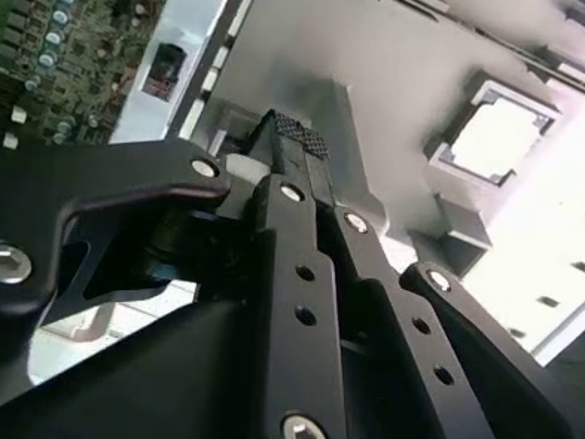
Query: Which one is closer to the lens, the spot at x=405, y=0 or the cpu seen at x=502, y=140, in this image?
A: the cpu seen at x=502, y=140 B: the spot at x=405, y=0
Result: B: the spot at x=405, y=0
Query: For the log: distance between the spot at x=100, y=170 and the cpu seen at x=502, y=140?
A: 0.069 m B: 0.149 m C: 0.324 m D: 0.704 m
Result: C: 0.324 m
Query: Compared to the spot at x=387, y=409, how much farther from the lens is the spot at x=191, y=234?
Result: 0.020 m
Query: distance the spot at x=316, y=271 and the spot at x=291, y=389
A: 0.030 m B: 0.058 m
Result: A: 0.030 m
Query: Determine whether the spot at x=109, y=215 is positioned farther from the camera than the spot at x=291, y=389.
A: No B: Yes
Result: B: Yes
